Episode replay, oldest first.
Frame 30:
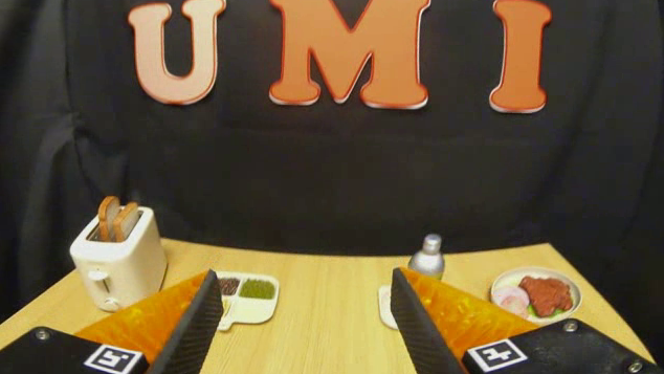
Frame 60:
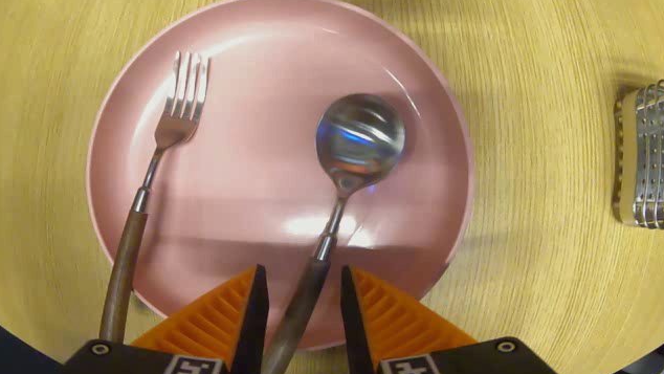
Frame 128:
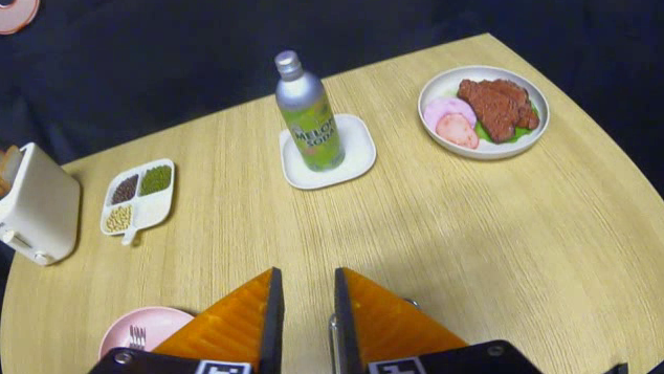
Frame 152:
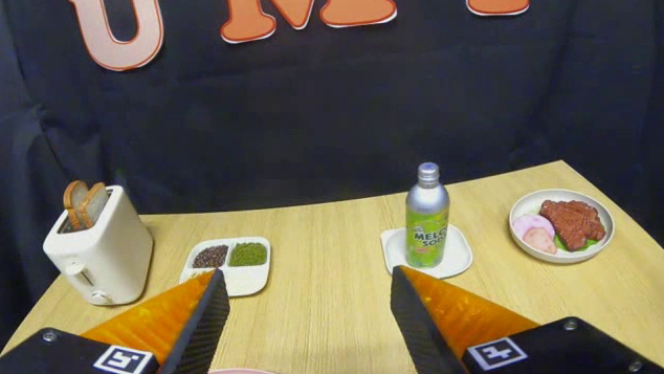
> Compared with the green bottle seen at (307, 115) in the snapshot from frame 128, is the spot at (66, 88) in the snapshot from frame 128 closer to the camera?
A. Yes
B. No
B
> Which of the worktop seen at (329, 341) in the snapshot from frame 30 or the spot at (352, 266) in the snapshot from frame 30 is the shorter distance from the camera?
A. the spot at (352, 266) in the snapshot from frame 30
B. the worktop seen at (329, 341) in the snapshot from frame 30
B
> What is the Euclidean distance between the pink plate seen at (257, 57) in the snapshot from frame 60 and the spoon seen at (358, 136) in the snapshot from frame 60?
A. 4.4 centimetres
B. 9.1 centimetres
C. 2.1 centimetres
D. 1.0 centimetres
B
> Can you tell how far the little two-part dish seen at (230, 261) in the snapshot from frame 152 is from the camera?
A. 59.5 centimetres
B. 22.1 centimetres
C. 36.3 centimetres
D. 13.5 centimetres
A
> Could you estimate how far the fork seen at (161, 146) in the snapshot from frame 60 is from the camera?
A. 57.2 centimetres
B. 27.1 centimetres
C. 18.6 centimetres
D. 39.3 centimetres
C
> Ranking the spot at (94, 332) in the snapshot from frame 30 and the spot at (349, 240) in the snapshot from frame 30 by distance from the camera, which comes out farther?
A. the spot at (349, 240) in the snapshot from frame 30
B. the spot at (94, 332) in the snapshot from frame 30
A
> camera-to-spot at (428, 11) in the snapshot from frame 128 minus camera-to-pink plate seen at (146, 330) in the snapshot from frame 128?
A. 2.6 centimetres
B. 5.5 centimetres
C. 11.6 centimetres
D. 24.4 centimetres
D
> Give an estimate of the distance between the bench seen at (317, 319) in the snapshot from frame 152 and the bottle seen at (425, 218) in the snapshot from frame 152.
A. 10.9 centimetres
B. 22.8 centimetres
B
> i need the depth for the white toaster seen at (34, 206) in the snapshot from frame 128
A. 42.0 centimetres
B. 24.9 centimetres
A
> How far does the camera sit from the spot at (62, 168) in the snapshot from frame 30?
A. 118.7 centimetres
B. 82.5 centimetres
B
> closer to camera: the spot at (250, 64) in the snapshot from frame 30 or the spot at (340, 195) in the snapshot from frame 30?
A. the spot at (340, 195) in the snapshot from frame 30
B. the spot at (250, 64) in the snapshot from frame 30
B
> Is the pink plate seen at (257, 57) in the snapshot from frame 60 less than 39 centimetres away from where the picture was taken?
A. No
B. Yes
B
